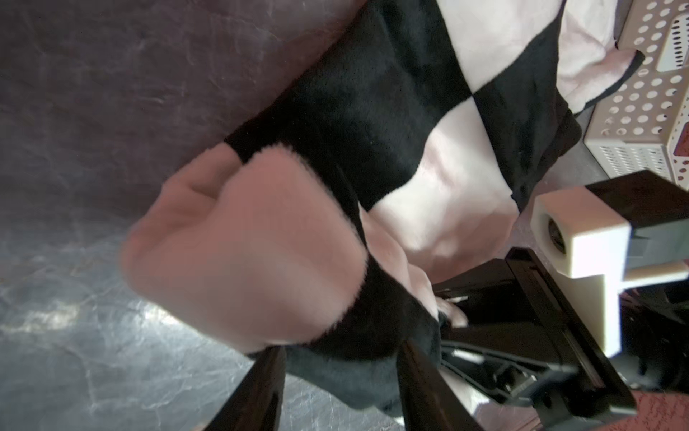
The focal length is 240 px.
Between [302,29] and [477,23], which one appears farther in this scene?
[477,23]

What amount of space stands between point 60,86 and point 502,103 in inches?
9.80

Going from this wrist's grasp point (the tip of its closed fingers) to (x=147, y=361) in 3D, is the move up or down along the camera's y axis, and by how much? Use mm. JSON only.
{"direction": "down", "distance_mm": 22}

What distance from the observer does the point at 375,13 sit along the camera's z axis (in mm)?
133

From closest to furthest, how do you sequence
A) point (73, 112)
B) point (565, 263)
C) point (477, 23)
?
point (73, 112), point (565, 263), point (477, 23)

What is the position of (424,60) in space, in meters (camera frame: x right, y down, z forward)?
(0.054, -0.093, 0.156)

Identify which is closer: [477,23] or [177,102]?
[177,102]

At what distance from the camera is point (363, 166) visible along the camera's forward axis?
0.152 meters

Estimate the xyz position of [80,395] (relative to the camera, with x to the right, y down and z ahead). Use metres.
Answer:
(-0.124, 0.081, 0.114)

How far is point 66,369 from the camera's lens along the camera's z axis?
10.9 cm

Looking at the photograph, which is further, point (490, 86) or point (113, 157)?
point (490, 86)

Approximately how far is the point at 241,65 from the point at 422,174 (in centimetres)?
13.0

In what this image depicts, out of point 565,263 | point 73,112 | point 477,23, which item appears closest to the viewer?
point 73,112

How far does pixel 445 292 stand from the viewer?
7.05 inches

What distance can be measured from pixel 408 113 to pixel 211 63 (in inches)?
4.46

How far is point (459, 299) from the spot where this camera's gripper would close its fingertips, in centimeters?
12.7

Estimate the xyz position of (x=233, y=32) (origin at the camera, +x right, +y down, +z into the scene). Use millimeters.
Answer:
(-52, -81, 115)

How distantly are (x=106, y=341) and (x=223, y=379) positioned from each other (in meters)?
0.065

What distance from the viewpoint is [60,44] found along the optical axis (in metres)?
0.089

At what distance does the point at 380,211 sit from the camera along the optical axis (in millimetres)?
170

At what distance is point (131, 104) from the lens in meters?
0.102

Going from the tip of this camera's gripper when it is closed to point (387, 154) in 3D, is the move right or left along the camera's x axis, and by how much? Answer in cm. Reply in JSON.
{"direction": "right", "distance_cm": 2.9}

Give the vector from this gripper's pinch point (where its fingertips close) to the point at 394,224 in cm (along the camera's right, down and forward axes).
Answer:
(3.8, -4.3, 8.1)

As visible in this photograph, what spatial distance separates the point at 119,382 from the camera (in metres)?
0.121

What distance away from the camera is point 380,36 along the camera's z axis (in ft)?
0.444

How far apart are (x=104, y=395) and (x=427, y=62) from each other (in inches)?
9.88

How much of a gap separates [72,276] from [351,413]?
8.79 inches
